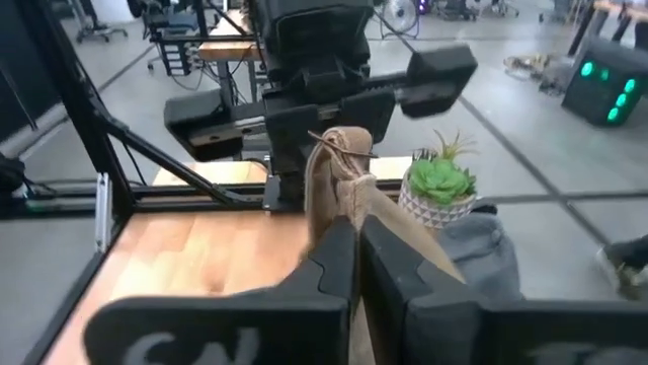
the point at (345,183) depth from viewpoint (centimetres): 11.1
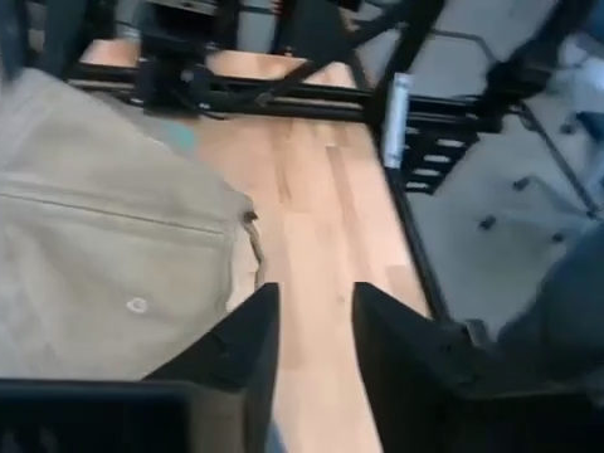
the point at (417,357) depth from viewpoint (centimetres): 6.7
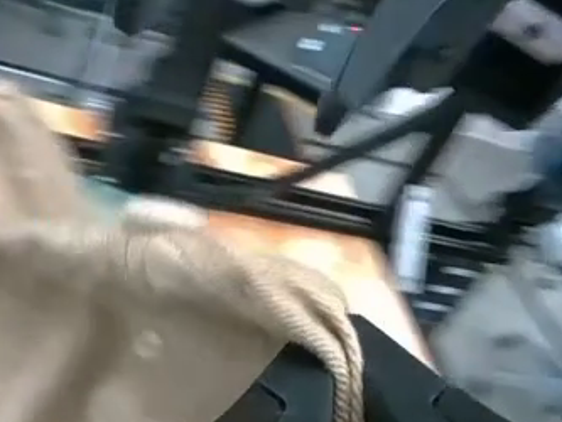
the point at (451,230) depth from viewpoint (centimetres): 93.9
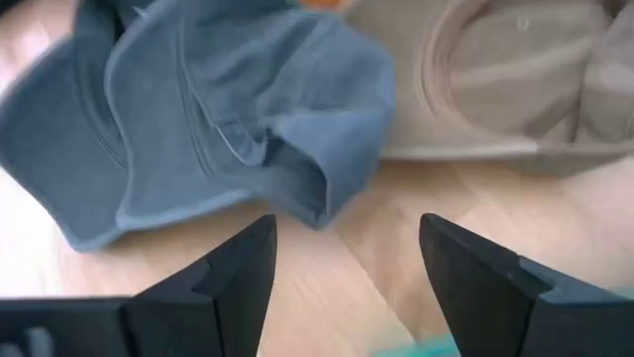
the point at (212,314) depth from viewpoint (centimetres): 5.8
